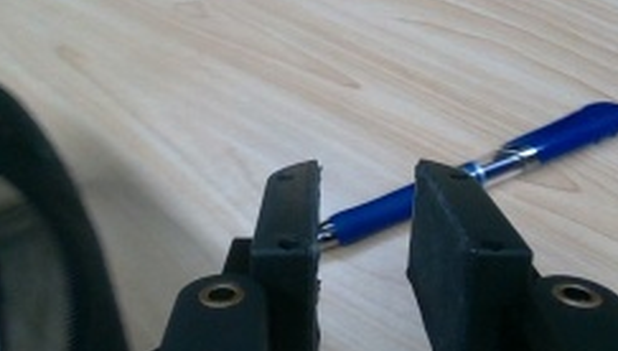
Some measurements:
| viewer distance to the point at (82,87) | 261 millimetres |
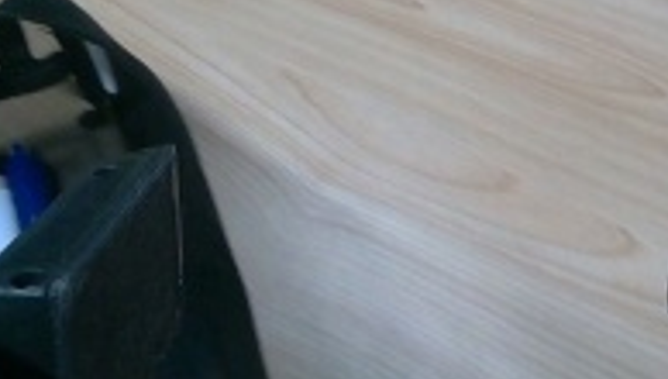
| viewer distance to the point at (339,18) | 301 millimetres |
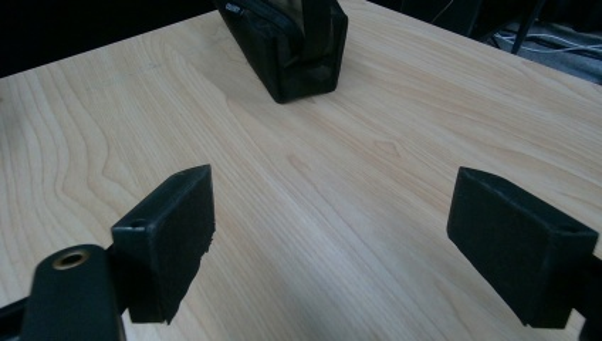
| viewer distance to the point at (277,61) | 227 millimetres |
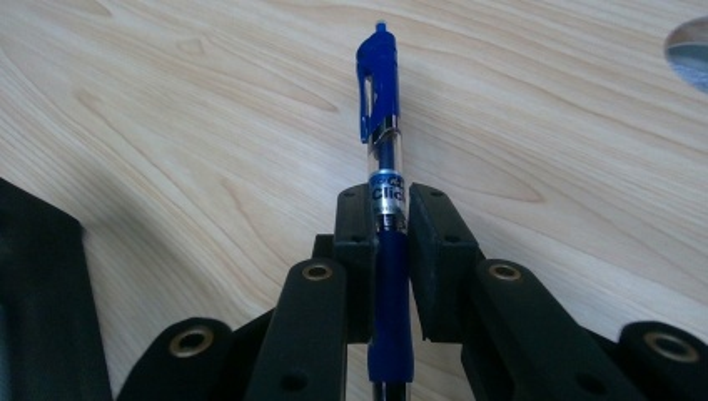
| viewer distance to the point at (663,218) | 133 millimetres |
